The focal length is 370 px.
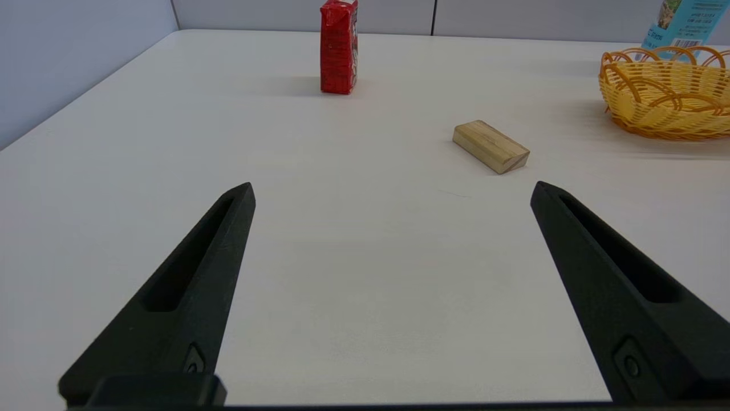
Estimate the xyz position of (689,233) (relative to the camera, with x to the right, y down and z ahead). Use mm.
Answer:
(222, 16, 253)

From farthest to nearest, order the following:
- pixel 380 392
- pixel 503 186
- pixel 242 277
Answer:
pixel 503 186
pixel 242 277
pixel 380 392

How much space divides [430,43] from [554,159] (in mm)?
329

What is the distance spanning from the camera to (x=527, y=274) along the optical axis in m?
0.223

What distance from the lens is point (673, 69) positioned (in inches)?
15.44

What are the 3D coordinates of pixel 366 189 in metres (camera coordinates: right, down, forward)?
(-0.003, -0.016, 0.282)

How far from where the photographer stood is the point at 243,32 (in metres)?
0.585

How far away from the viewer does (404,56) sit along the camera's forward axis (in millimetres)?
519

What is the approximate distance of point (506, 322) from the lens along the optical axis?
7.73 inches

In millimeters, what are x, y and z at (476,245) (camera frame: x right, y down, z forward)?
(69, 23, 239)

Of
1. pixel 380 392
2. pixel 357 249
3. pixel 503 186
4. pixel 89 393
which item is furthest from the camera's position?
pixel 503 186

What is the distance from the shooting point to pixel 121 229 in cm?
24.2

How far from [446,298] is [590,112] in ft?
1.030

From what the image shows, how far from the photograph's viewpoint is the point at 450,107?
15.58 inches

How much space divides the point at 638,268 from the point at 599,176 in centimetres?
25.8

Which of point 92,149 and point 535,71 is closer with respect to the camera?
point 92,149

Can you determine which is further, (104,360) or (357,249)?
(357,249)

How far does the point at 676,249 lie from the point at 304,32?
0.559m

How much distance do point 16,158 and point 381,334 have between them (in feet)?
1.094

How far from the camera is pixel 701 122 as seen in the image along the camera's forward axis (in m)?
0.326

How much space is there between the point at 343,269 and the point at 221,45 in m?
0.461

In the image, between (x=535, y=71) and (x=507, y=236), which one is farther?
(x=535, y=71)

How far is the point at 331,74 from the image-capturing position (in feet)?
1.299
